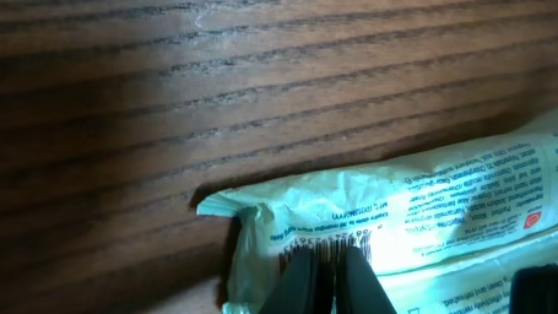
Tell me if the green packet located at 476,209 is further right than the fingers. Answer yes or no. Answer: Yes.
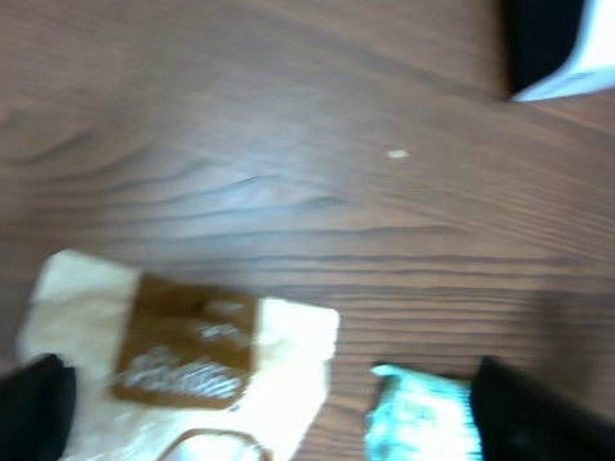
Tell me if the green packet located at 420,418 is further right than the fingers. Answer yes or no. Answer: Yes.
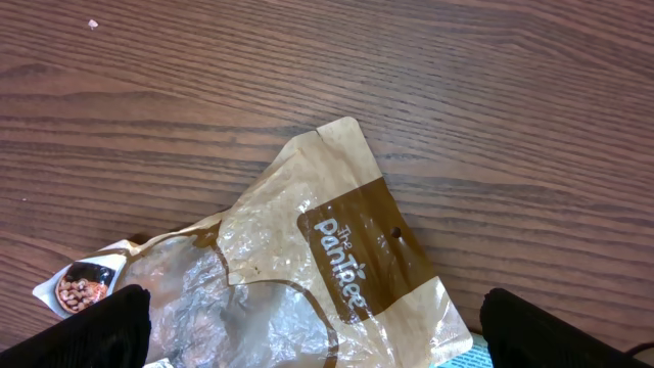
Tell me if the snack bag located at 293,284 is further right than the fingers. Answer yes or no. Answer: No.
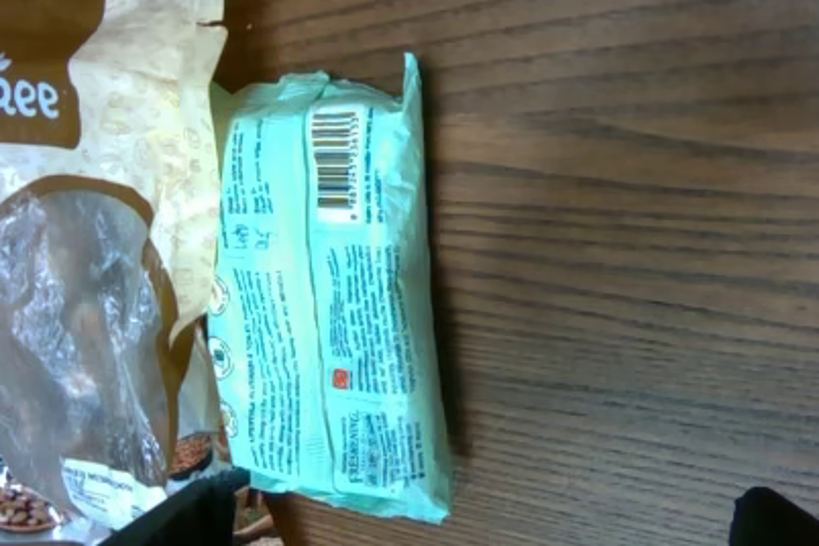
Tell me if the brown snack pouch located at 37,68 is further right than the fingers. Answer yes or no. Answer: No.
